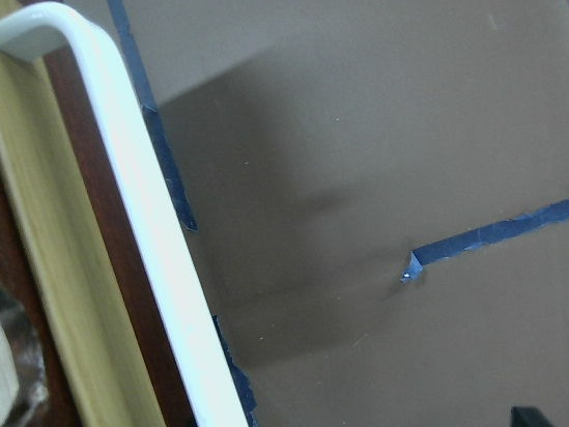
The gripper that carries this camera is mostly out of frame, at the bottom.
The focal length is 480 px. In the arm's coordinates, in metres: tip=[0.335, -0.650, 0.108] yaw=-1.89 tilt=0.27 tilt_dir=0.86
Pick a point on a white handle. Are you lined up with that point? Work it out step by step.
White handle: at (44, 27)
Where the gripper would land: (396, 356)
Gap right in the picture ≈ -0.103 m
Gap up in the picture ≈ 0.137 m
Picture right, in the arm's axes = (cos(yaw), sin(yaw)) = (cos(-1.89), sin(-1.89)) = (-0.314, -0.949)
Picture up, in the arm's axes = (-sin(yaw), cos(yaw)) = (0.949, -0.314)
Move = gap right * picture right + gap up * picture up = -0.103 * (-0.314, -0.949) + 0.137 * (0.949, -0.314) = (0.162, 0.055) m
Goal = tip + move = (0.335, -0.650) + (0.162, 0.055) = (0.497, -0.595) m
Length of the move = sqrt(0.162^2 + 0.055^2) = 0.171 m
Lined up (within 0.02 m)? 0.171 >= 0.02, so no
